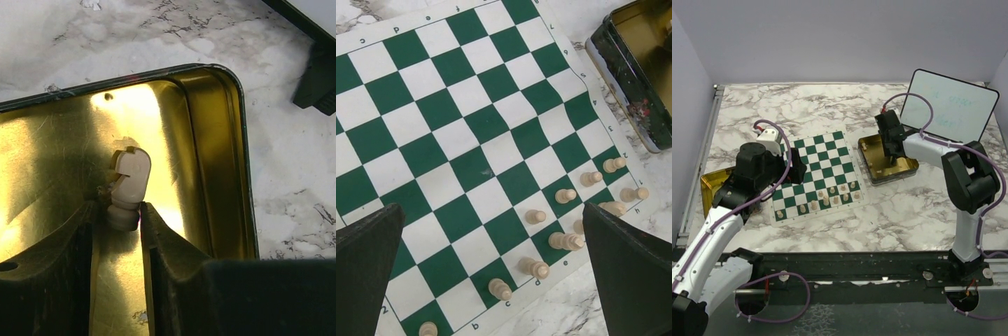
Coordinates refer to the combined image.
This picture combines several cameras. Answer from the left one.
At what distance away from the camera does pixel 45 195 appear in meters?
0.14

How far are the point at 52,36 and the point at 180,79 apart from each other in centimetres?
6.3

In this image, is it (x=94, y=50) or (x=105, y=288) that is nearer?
(x=94, y=50)

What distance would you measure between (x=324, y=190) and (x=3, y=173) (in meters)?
0.19

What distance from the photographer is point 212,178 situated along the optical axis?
14.9 cm

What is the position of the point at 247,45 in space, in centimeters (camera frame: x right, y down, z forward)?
(4.1, -6.4, 16.5)

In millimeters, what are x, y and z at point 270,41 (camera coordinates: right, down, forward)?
(54, -68, 169)

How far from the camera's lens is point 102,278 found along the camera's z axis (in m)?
0.16

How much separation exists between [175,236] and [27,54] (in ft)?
0.34

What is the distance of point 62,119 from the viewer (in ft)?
0.46

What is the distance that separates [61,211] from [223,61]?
0.371 ft

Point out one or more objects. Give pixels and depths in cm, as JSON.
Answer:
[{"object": "cream knight", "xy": [129, 178], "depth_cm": 13.8}, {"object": "gold tin", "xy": [214, 126], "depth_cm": 13.4}]

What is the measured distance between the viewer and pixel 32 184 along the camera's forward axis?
0.456 feet

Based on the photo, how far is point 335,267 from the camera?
3.6cm

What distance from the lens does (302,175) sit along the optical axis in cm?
19.2

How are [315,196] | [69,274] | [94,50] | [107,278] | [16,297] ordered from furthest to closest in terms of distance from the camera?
[315,196] → [107,278] → [94,50] → [69,274] → [16,297]

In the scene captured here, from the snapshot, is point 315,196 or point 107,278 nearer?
point 107,278

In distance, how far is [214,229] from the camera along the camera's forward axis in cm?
16.6
